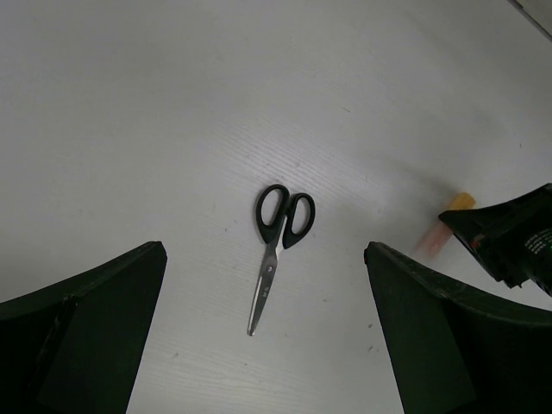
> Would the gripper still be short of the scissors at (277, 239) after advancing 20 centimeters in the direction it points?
no
